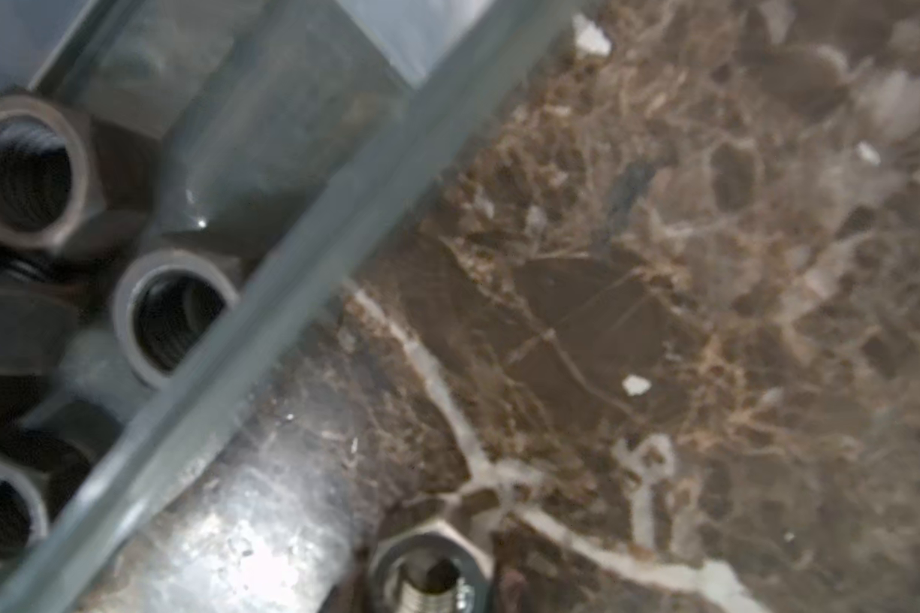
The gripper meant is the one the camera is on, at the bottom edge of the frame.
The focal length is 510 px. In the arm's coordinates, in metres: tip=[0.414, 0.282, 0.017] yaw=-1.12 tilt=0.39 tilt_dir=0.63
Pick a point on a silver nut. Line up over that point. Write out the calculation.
Silver nut: at (427, 587)
Spot straight below the gripper: (426, 609)
Error right in the image: about 0.000 m
Error up in the image: about 0.003 m
Image right, in the arm's axes = (cos(yaw), sin(yaw)) = (cos(-1.12), sin(-1.12)) = (0.436, -0.900)
Image up, in the arm's axes = (-sin(yaw), cos(yaw)) = (0.900, 0.436)
Move = error right * image right + error up * image up = 0.000 * (0.436, -0.900) + 0.003 * (0.900, 0.436) = (0.003, 0.001) m
Goal = tip + move = (0.414, 0.282) + (0.003, 0.001) = (0.417, 0.283) m
Length of the move = sqrt(0.003^2 + 0.001^2) = 0.003 m
Already lined up (within 0.02 m)? 0.003 < 0.02, so yes
